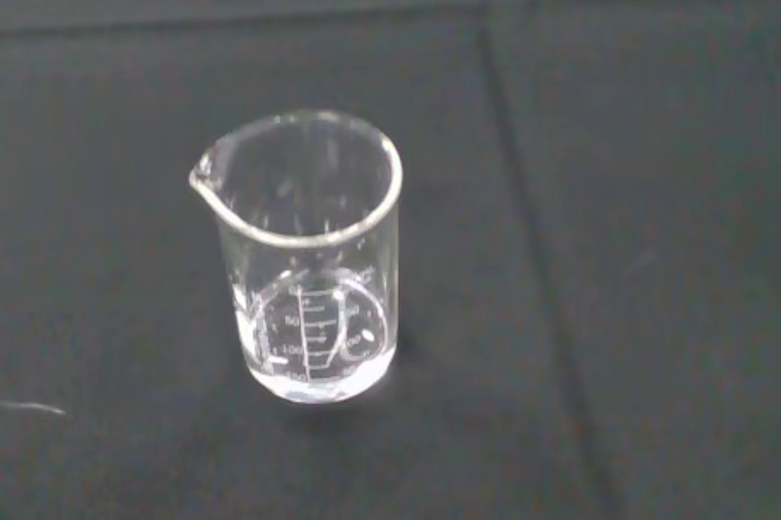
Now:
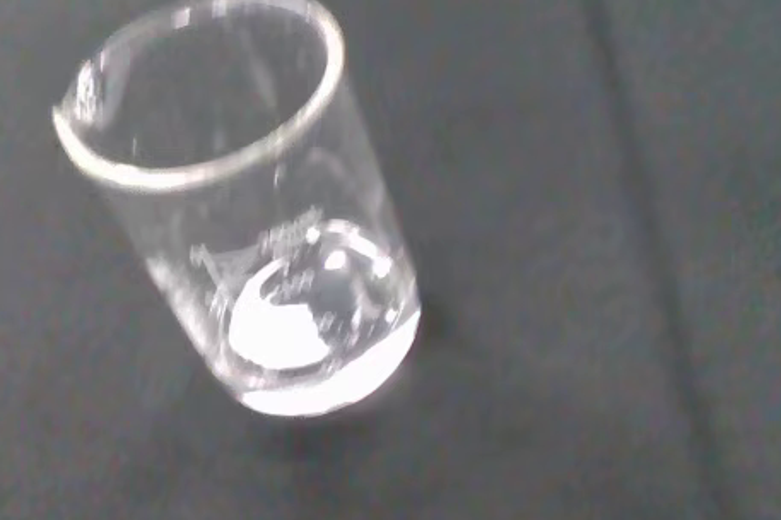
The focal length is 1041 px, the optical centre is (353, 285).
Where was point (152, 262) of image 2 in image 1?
[236, 287]
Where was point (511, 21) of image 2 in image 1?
[443, 122]
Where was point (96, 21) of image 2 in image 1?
[100, 75]
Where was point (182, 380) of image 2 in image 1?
[218, 374]
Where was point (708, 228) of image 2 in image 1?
[585, 291]
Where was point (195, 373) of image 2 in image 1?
[231, 369]
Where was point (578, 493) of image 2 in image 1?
[508, 462]
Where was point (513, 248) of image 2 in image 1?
[456, 295]
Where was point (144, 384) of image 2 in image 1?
[188, 375]
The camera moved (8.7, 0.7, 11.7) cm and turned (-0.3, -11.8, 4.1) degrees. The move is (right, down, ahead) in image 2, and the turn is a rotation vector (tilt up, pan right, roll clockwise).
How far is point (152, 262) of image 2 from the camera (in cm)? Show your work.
Same point in image 1: (236, 287)
Lens distortion: small
With the camera's turn undone = (236, 287) rotated by (0.3, 11.8, -4.1) degrees = (451, 282)
Parallax in x = 451 - 152 = 299 px
Pixels from centre = 451 - 353 = 98 px
Depth = (focal length * move right - pixels from centre * move ahead) / parallax = (1041 * 8.7 - 98 * 11.7) / 299 = (9056.7 - 1146.6) / 299 = 7910.1 / 299 = 26.5 cm
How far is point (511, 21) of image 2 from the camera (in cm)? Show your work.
Same point in image 1: (443, 122)
Lens distortion: small
With the camera's turn undone = (443, 122) rotated by (0.3, 11.8, -4.1) degrees = (653, 96)
Parallax in x = 653 - 511 = 142 px
Pixels from centre = 653 - 353 = 300 px
Depth = (focal length * move right - pixels from centre * move ahead) / parallax = (1041 * 8.7 - 300 * 11.7) / 142 = (9056.7 - 3510) / 142 = 5546.7 / 142 = 39.1 cm
